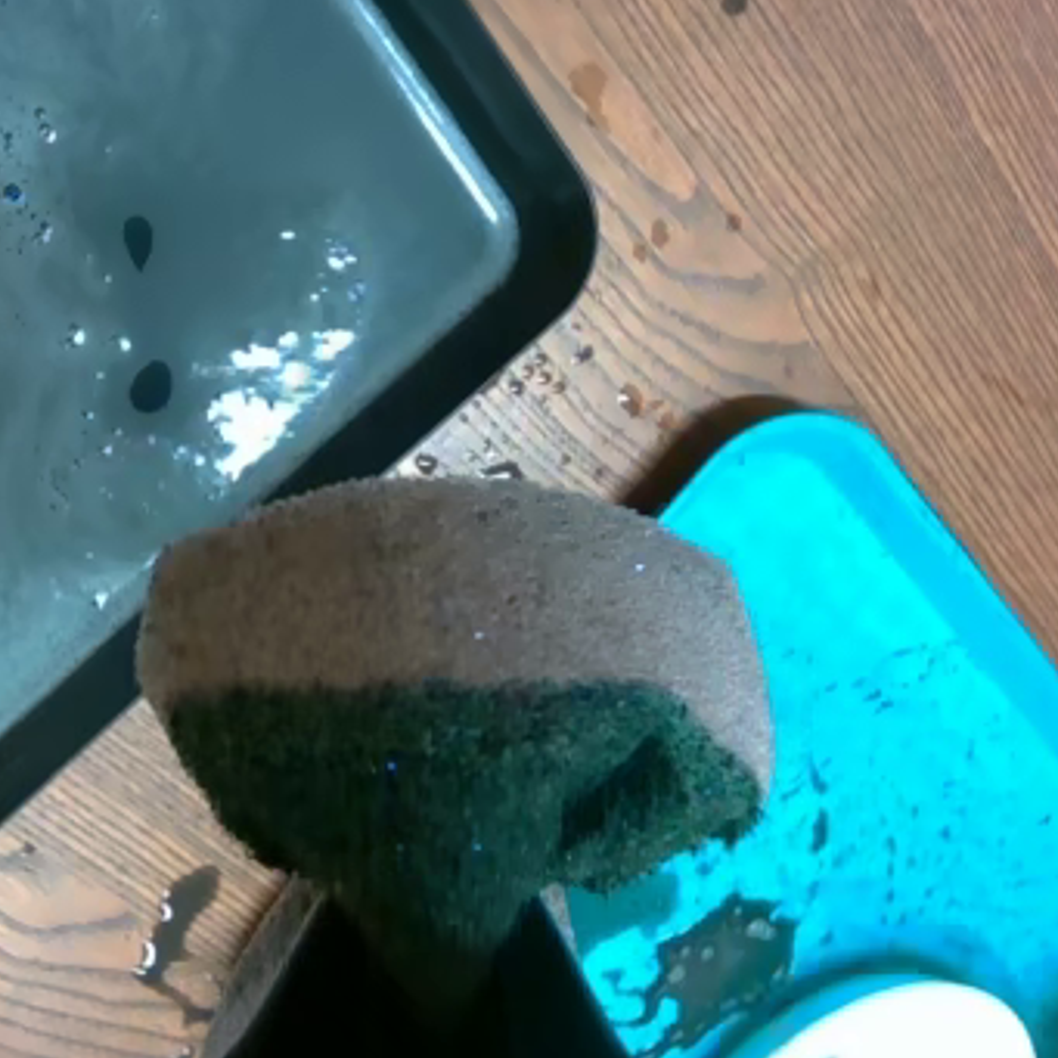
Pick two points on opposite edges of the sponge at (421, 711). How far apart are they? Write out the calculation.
Actual size ≈ 4.2 cm
Opposite edges: (227, 827), (697, 549)
Size in pixels = sqrt((697 - 227)^2 + (827 - 549)^2) = 546 px
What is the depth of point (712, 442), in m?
0.330
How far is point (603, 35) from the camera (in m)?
0.283
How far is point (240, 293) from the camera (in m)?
0.265
